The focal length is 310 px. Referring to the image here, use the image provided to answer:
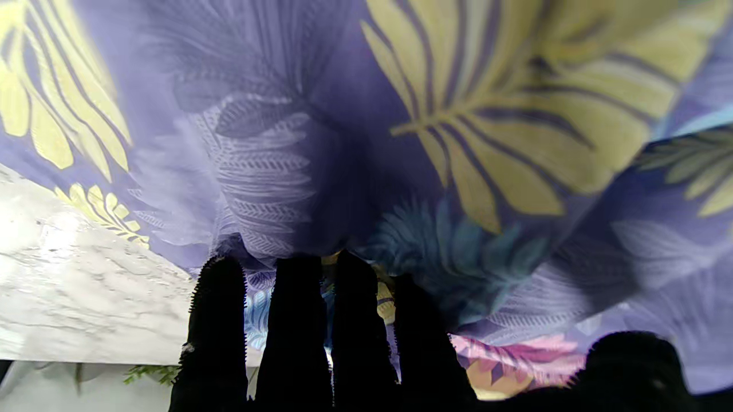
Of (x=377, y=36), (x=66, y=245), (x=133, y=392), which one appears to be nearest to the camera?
(x=377, y=36)

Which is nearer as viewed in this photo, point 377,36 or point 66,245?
point 377,36

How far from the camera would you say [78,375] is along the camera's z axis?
1.940 feet

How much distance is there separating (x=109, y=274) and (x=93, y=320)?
5.94 inches

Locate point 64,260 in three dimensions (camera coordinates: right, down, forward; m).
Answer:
(-0.208, 0.036, 0.219)

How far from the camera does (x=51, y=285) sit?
25.4 centimetres

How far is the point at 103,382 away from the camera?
0.594 m

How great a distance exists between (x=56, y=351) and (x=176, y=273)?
1.300ft

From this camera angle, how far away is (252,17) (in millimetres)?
65

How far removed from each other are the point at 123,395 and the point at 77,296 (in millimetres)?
462

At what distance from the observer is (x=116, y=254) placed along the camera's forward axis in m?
0.212

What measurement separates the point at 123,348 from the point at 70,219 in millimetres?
360

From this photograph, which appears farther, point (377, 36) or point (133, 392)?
point (133, 392)

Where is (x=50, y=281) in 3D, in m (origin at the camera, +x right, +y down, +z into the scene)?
(-0.248, 0.058, 0.247)

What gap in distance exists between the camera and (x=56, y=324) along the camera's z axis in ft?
1.117

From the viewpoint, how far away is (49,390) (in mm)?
568

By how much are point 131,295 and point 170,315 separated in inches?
2.21

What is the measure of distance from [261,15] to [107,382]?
0.797m

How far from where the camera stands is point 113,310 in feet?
1.003

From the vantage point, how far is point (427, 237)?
0.306ft

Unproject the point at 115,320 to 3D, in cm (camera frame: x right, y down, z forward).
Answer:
(-25.9, 11.7, 33.0)

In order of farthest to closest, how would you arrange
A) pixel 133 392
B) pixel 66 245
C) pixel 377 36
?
pixel 133 392, pixel 66 245, pixel 377 36

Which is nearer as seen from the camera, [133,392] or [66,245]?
[66,245]
